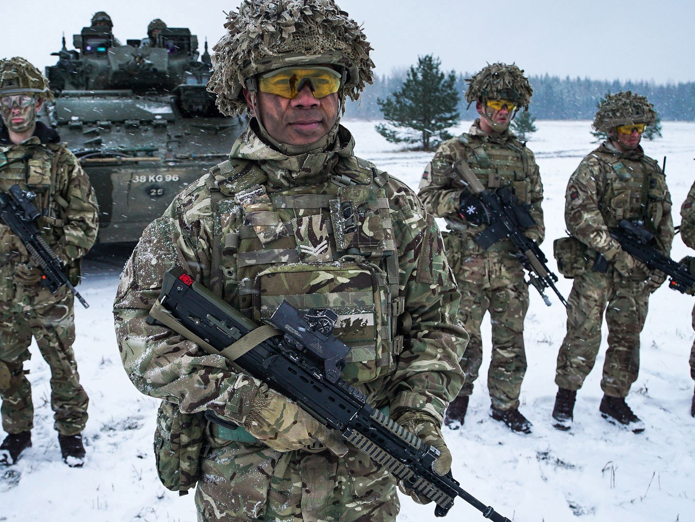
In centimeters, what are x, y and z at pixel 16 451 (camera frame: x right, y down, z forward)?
(-224, 129, 374)

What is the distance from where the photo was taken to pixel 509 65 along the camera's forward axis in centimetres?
453

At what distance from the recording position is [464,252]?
464cm

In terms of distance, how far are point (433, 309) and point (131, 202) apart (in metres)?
5.60

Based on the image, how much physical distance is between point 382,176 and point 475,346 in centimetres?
297

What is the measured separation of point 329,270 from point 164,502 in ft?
7.73

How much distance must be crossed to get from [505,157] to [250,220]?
324 centimetres

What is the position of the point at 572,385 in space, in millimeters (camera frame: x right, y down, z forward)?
(1704, 953, 4740)

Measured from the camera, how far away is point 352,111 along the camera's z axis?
223ft

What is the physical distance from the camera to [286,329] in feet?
5.66

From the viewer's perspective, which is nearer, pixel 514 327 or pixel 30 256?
pixel 30 256

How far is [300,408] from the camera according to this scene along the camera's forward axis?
69.1 inches

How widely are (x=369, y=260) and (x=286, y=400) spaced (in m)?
0.52

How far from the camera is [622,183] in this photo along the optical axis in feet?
15.3

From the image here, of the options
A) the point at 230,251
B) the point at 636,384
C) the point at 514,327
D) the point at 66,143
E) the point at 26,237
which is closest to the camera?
the point at 230,251

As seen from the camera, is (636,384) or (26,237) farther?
(636,384)

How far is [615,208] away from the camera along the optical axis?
4691 millimetres

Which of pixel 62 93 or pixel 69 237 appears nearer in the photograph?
pixel 69 237

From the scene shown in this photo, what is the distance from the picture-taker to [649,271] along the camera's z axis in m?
4.72

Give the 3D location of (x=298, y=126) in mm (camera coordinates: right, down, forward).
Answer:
(-158, -423, 1862)

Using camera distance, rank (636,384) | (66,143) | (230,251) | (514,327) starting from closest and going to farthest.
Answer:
(230,251)
(514,327)
(636,384)
(66,143)

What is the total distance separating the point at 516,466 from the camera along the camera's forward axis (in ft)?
13.4

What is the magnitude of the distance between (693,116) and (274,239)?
77.0m
